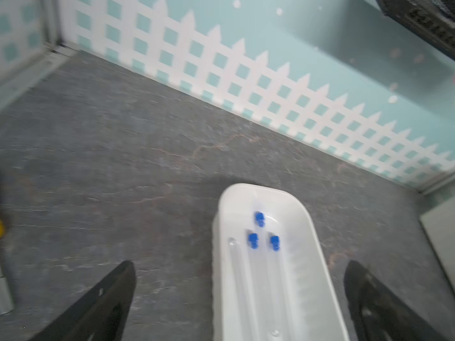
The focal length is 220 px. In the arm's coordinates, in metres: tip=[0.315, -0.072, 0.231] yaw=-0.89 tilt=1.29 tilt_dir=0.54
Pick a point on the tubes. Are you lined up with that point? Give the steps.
Tubes: pixel (260, 282)
Where the gripper would land, going straight down: (153, 339)
Gap right in the image: about 0.137 m
Gap up in the image: about 0.067 m
Image right, in the arm's axes = (cos(yaw), sin(yaw)) = (cos(-0.89), sin(-0.89)) = (0.629, -0.777)
Image up, in the arm's axes = (-sin(yaw), cos(yaw)) = (0.777, 0.629)
Move = gap right * image right + gap up * image up = 0.137 * (0.629, -0.777) + 0.067 * (0.777, 0.629) = (0.138, -0.064) m
New position = tip + move = (0.315, -0.072) + (0.138, -0.064) = (0.453, -0.136) m
Length of the move = sqrt(0.138^2 + (-0.064)^2) = 0.152 m
Lined up (within 0.02 m)? 0.152 >= 0.02, so no
